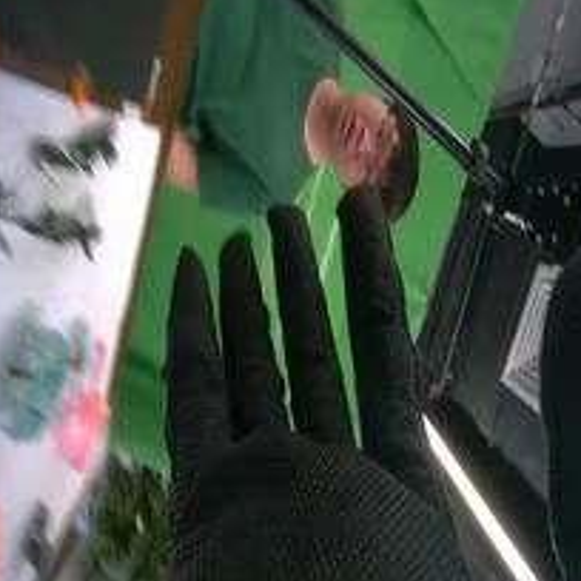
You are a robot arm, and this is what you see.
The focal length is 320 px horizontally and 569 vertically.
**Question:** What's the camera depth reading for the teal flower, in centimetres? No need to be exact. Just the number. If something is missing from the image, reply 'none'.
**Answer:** 21

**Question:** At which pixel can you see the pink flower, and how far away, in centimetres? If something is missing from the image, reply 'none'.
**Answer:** 84,425, 33cm

